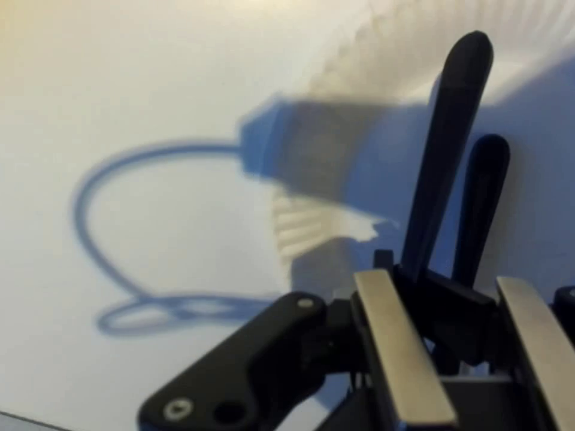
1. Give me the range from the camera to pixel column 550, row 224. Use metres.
0.219 metres
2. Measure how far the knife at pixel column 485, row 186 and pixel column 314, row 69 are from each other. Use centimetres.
9.7 centimetres
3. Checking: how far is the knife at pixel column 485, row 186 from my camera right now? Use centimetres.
20.4 centimetres
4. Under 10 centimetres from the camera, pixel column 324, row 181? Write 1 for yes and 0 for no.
0
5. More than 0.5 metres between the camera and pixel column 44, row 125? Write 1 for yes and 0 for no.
0
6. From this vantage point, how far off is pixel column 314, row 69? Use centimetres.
19.2 centimetres
